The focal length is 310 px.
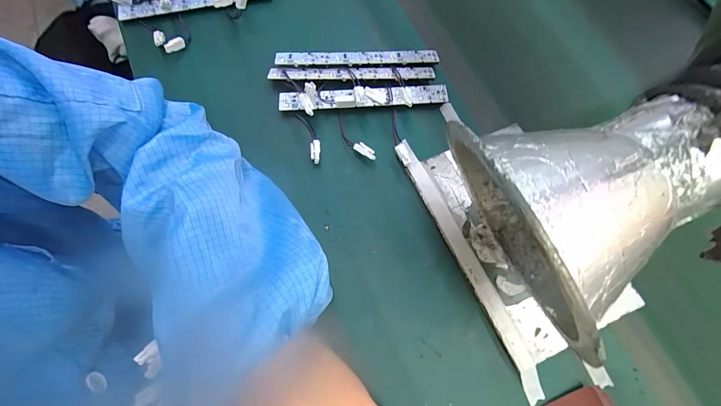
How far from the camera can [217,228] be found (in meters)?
0.226

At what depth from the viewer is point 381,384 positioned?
0.930 ft

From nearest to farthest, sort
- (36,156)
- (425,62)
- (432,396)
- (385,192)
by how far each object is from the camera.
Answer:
1. (36,156)
2. (432,396)
3. (385,192)
4. (425,62)

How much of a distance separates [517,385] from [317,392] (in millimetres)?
183

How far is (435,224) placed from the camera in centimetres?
32.5

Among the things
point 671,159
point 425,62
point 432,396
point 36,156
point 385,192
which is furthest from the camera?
point 425,62

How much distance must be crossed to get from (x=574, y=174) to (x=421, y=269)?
0.579ft

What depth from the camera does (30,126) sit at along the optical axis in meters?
0.217

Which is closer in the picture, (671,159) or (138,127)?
(671,159)

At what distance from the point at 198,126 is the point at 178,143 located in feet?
0.077

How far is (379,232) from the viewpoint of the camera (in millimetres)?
326

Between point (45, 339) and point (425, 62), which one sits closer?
point (45, 339)

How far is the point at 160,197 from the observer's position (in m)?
0.224

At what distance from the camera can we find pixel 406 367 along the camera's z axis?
28.7 cm

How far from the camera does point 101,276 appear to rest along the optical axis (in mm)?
284

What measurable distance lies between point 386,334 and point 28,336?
26.3 centimetres

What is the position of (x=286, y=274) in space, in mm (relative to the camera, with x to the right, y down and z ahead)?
(-50, 49, 212)

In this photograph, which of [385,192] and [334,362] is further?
[385,192]

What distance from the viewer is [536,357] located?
0.282 metres

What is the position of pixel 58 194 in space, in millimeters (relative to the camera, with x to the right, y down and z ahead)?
(-230, -6, 239)

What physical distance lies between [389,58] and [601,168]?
0.274 m

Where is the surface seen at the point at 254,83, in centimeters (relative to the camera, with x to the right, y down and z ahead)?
(-12.7, -14.3, 37.6)

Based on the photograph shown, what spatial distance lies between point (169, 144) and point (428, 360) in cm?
28.8
